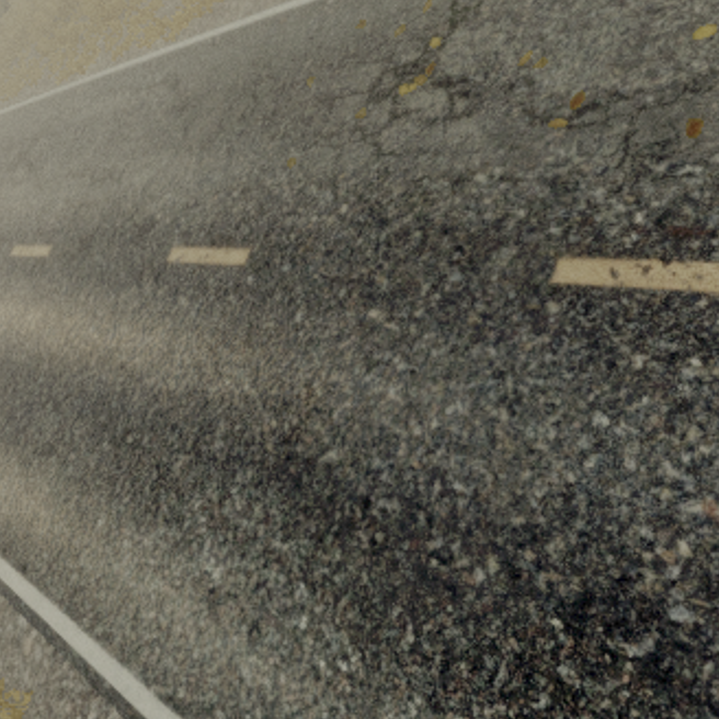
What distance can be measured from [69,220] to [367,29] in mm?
5628

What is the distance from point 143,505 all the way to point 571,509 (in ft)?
13.7

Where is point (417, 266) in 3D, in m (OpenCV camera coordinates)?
(0.46, -0.72, 5.22)

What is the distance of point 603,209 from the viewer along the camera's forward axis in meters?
4.24

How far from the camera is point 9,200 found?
12920 millimetres

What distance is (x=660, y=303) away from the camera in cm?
376

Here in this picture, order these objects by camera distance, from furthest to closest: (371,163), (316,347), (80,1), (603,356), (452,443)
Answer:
(80,1), (371,163), (316,347), (452,443), (603,356)

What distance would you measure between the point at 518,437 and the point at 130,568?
3906 mm

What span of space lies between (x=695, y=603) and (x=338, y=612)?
2282mm

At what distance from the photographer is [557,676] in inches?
141

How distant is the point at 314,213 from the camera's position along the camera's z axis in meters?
6.41

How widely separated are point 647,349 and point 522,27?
3203 mm

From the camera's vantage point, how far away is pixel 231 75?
8930 mm

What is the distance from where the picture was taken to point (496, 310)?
4564 millimetres

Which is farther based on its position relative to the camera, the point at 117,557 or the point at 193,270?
the point at 193,270

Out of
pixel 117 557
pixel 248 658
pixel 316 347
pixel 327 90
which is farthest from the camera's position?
pixel 327 90

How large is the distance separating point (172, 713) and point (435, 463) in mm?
2786

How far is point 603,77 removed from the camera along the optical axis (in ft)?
15.2

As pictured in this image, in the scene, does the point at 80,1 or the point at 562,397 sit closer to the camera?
the point at 562,397

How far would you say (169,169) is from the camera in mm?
8924

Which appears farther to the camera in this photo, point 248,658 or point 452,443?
point 248,658

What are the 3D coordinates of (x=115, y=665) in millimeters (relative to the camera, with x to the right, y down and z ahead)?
(-1905, 2405, 6210)

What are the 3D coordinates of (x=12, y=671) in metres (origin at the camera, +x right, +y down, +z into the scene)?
(-3.26, 2.93, 7.55)
